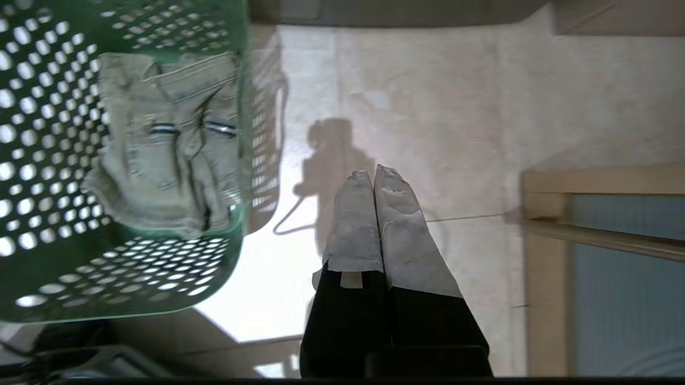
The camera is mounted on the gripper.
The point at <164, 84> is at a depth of 51 centimeters.
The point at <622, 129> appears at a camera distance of 78 centimeters.
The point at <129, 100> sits 54 centimeters from the camera.
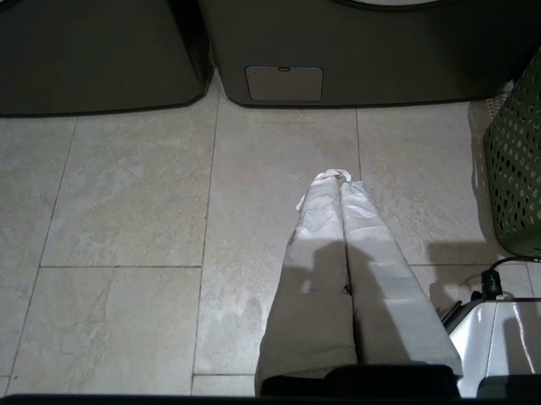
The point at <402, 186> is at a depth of 79 centimeters.
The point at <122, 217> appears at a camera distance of 81 centimeters.
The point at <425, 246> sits 74 centimeters from the camera.
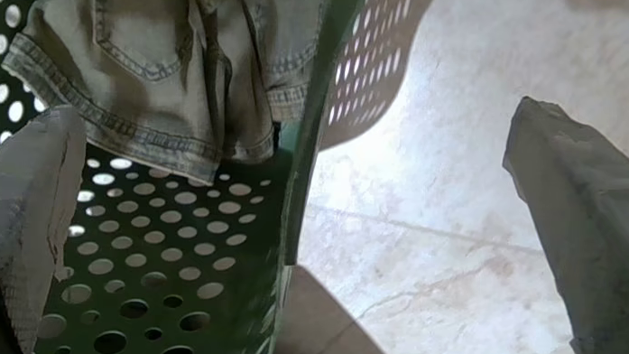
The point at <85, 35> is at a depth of 43 centimeters.
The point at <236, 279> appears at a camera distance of 40 centimeters.
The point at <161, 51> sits 45 centimeters from the camera.
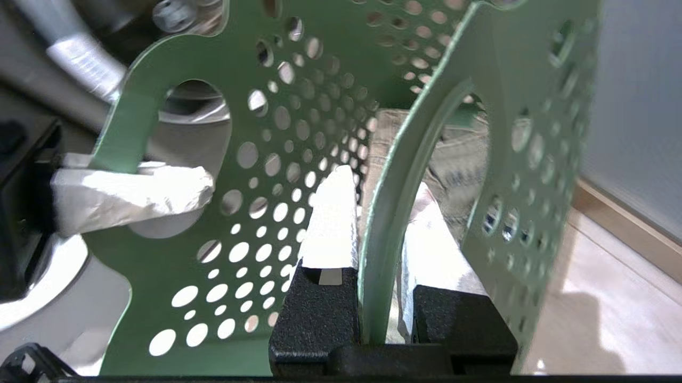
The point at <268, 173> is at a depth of 24 centimeters.
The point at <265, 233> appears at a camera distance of 25 centimeters.
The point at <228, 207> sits 23 centimeters from the camera.
